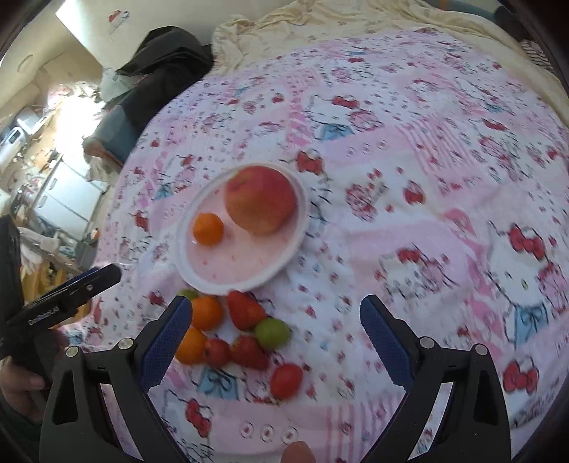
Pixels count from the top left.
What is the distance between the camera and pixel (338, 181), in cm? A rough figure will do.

25 cm

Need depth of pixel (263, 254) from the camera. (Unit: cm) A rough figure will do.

27 cm

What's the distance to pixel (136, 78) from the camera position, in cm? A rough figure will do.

77 cm

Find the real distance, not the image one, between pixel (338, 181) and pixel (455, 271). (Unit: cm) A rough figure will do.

17 cm

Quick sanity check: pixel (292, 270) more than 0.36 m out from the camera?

no

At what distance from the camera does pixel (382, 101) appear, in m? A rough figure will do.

0.28 m

